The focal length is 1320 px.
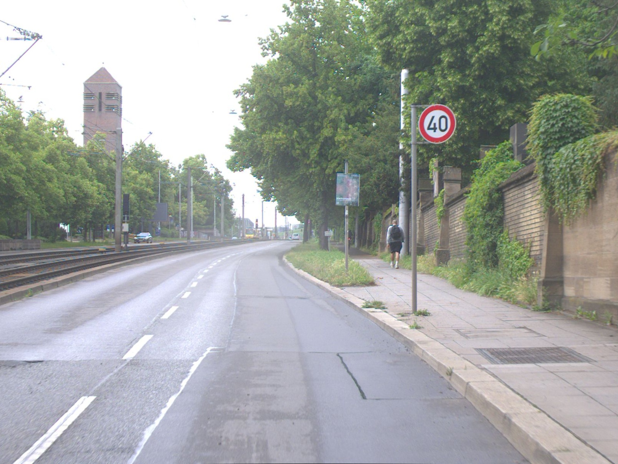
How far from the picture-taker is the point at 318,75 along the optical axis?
79670mm

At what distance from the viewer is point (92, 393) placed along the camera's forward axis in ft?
36.6

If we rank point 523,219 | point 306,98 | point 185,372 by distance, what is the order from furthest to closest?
point 306,98 > point 523,219 > point 185,372

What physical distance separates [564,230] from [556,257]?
44cm

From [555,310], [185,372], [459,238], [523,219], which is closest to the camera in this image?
[185,372]

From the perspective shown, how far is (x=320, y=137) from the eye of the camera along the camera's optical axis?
78.2 meters

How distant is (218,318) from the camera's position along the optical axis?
1970 centimetres

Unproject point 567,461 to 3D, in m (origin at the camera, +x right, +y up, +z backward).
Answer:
(1.46, -1.28, -7.45)

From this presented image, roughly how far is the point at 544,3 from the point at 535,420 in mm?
33646

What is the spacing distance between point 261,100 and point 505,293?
55.9 metres

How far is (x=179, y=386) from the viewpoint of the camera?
463 inches

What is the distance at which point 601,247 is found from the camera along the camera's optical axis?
18369 mm

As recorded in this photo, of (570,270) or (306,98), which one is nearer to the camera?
(570,270)

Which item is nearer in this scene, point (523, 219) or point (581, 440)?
point (581, 440)

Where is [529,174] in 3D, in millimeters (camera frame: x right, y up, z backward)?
(4041, 1041, -24202)

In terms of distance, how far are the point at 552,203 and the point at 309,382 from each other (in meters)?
9.35

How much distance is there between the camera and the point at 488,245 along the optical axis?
2800 centimetres

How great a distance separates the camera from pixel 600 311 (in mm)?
18214

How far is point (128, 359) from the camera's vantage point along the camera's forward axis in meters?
14.1

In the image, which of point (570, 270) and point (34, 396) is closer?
point (34, 396)

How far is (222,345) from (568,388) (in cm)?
576

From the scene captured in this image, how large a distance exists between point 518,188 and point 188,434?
1819 centimetres

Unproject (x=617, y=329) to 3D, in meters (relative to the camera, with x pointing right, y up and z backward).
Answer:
(3.78, -1.18, -16.26)
